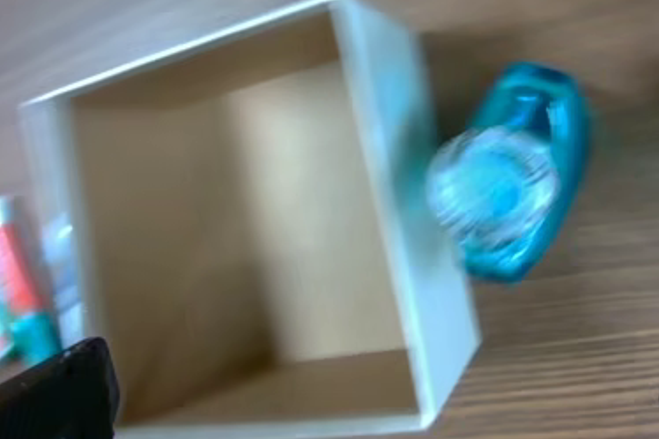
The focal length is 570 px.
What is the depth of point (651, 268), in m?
0.301
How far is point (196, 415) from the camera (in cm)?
29.6
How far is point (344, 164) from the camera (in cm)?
35.4
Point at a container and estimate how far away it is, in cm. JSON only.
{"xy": [229, 154], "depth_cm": 38.1}
